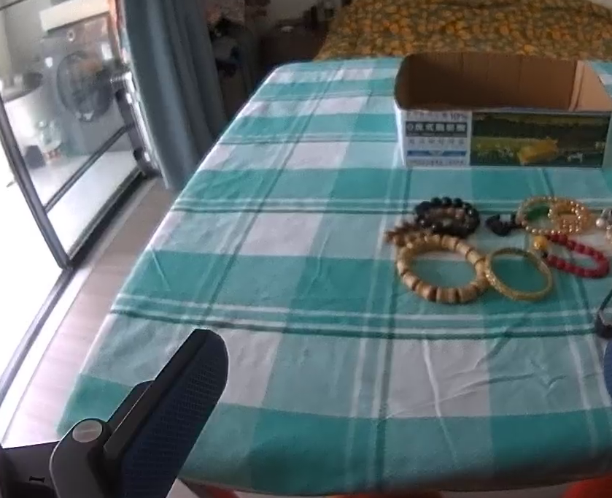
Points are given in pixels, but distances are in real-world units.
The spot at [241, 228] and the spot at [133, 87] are one hundred sixty-five centimetres apart.
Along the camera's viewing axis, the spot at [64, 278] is one hundred seventy-two centimetres out.
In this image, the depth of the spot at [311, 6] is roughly two hundred fifty centimetres.
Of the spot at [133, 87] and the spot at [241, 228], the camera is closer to the spot at [241, 228].
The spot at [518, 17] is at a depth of one hundred ninety centimetres.
